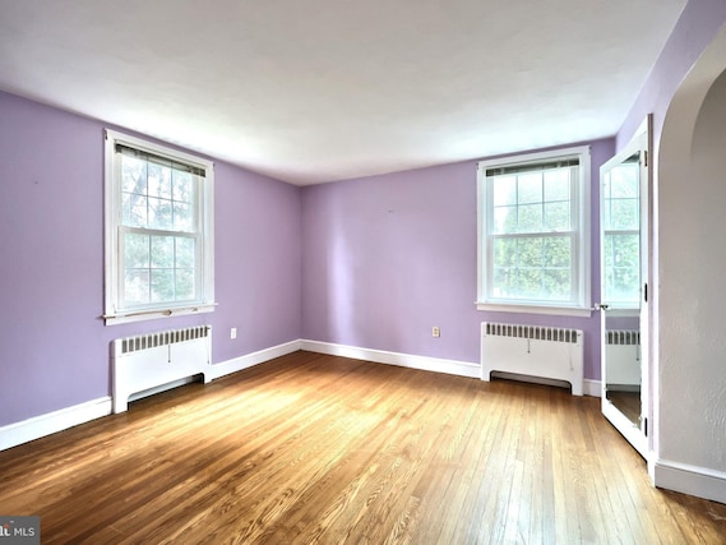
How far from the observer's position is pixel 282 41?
5.73 feet

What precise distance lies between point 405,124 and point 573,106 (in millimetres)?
1260

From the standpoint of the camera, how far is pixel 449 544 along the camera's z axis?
1.48 m

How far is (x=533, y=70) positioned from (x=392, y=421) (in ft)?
8.73

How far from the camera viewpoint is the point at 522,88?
2.25 metres

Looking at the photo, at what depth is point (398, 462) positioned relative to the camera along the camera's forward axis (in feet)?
6.93

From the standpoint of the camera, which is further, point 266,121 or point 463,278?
point 463,278

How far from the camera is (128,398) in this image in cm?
296

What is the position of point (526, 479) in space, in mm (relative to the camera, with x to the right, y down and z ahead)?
(953, 1208, 1945)

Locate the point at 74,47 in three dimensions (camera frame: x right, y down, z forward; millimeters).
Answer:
(-1564, -1216, 1779)

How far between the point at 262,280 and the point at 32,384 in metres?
2.32

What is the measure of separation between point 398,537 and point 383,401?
62.6 inches

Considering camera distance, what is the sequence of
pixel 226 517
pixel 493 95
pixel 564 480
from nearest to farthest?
pixel 226 517 < pixel 564 480 < pixel 493 95

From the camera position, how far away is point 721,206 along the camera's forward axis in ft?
5.83

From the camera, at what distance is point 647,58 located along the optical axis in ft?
6.32

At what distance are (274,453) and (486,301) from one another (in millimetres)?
2580

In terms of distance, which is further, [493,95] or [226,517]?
[493,95]

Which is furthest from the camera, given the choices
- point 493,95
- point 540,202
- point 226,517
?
point 540,202

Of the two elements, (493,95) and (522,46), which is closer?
(522,46)

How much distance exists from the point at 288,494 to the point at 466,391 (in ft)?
6.90

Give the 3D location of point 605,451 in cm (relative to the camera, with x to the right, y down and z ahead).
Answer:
(162, 120, 224)

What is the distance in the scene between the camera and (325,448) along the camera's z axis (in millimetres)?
2284

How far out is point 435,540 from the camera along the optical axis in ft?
4.92
